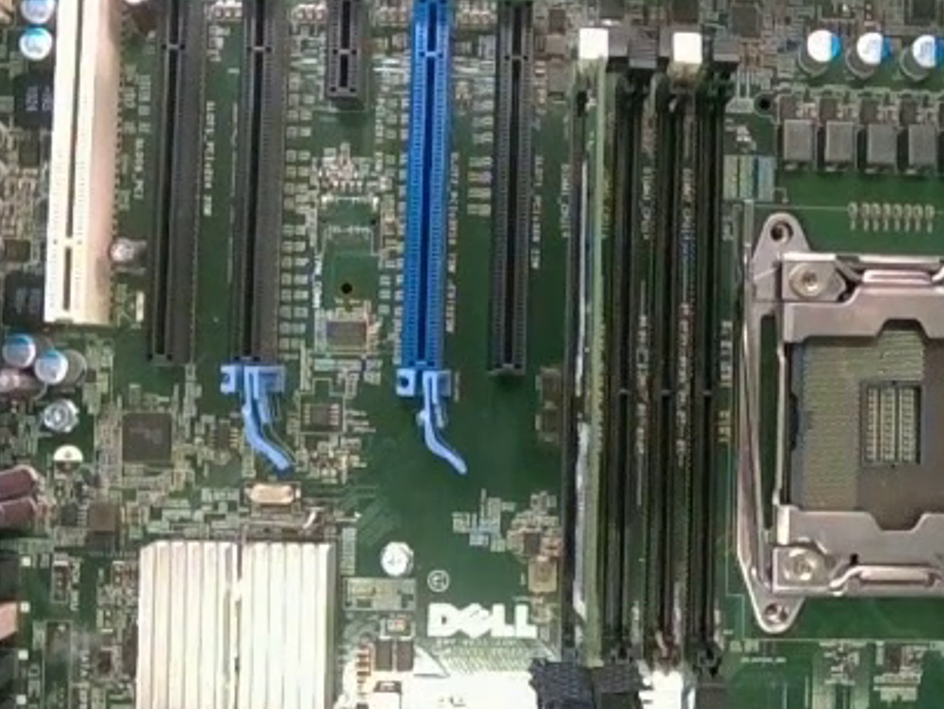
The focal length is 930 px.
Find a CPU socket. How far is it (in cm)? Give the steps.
Position in the image: (891, 386)
Edge pixels: (896, 594), (899, 256)
Size in the image = √((899 − 896)² + (594 − 256)²) = 338 px
Physical size ≈ 8.3 cm
Depth = focal length × physical size ÷ size in the image = 930 × 8.3 ÷ 338 = 22.8 cm
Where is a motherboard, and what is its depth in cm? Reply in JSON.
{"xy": [630, 325], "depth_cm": 22.7}
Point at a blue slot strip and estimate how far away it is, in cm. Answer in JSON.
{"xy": [421, 379], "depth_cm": 21.7}
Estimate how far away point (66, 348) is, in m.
0.224
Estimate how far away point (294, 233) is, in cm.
22.7
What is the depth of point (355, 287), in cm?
22.7
